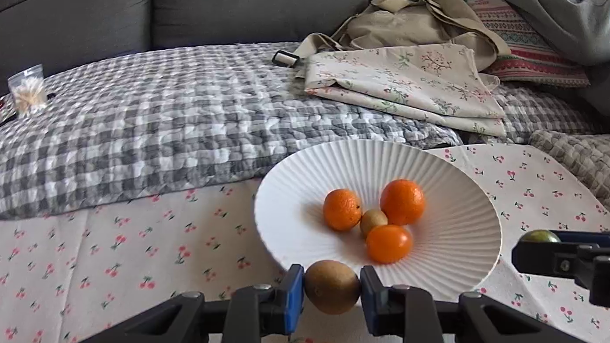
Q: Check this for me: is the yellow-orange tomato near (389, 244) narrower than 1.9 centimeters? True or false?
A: False
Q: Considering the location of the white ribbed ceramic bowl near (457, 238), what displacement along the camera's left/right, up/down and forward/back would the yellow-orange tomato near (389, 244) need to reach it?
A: Right 6.6 centimeters, up 0.2 centimeters, forward 1.4 centimeters
